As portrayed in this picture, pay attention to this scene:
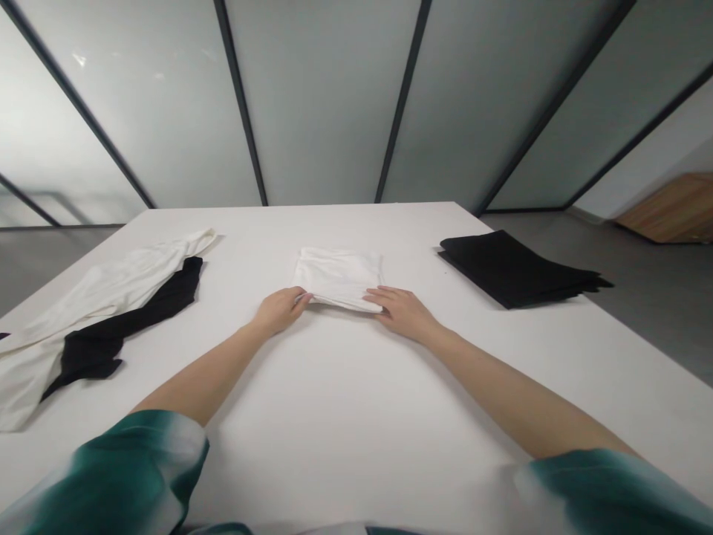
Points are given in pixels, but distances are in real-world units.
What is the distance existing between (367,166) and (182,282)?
1.810m

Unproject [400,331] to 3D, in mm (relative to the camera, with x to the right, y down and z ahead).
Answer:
(70, 148, 421)

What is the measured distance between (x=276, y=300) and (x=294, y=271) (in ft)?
0.578

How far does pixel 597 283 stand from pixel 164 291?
34.79 inches

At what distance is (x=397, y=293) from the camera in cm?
45.8

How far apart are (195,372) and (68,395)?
20.8 cm

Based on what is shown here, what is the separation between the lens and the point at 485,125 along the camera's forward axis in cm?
179.9

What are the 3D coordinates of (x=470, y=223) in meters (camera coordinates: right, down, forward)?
(0.367, -0.194, 0.865)

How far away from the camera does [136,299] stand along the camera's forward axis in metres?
0.399

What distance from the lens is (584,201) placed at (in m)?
3.023

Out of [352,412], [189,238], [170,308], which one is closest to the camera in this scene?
[352,412]

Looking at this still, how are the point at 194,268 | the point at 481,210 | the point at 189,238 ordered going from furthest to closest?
the point at 481,210, the point at 189,238, the point at 194,268

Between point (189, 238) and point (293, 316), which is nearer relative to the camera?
point (293, 316)

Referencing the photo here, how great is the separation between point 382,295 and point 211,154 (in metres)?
1.864

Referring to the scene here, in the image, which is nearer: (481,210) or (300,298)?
(300,298)

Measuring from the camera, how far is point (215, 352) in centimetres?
31.0

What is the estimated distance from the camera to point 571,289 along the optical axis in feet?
1.794

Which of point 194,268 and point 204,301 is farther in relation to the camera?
point 194,268

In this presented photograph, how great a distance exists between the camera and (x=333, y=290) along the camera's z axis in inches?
19.23

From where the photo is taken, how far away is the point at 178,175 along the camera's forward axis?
154.0 centimetres

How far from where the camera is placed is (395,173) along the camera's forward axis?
197.2 centimetres

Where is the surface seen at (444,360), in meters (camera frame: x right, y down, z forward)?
(0.127, 0.186, 0.378)

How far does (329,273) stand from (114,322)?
44.8 centimetres
